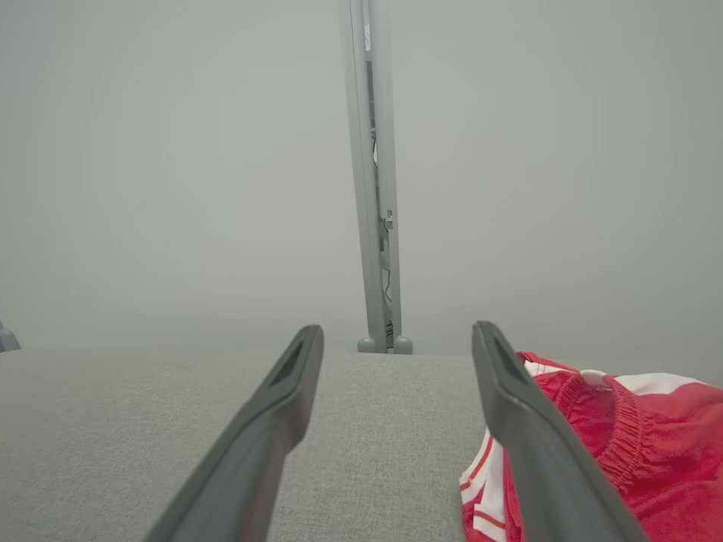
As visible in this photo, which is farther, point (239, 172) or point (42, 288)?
point (42, 288)

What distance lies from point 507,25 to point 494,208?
0.898 feet

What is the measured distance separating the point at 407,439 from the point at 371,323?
448mm

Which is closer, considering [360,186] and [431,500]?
[431,500]

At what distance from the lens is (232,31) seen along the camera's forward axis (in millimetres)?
669

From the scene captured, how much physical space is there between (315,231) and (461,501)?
1.857ft

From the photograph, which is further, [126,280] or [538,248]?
[126,280]

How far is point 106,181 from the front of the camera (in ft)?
2.619

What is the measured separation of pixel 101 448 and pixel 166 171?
0.561 m

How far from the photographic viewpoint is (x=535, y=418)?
0.069 metres

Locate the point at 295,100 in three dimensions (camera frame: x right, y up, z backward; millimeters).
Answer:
(-113, 297, -678)

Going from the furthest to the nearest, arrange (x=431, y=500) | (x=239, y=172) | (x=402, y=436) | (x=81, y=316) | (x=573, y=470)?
(x=81, y=316) > (x=239, y=172) > (x=402, y=436) > (x=431, y=500) > (x=573, y=470)

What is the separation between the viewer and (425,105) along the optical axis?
2.072ft

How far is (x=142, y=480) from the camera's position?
0.991ft

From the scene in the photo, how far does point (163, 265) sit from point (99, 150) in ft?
0.817

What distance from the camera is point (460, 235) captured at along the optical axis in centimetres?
66.8

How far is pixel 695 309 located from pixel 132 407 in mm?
859

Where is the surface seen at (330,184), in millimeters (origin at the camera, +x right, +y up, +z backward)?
(-57, 160, -700)

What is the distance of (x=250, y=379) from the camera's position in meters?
0.452

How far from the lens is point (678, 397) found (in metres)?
0.234

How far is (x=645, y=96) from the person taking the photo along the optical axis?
1.756 feet

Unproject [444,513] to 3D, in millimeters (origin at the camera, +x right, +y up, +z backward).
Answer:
(55, -161, -229)

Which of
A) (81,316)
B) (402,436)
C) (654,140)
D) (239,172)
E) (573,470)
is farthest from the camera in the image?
(81,316)
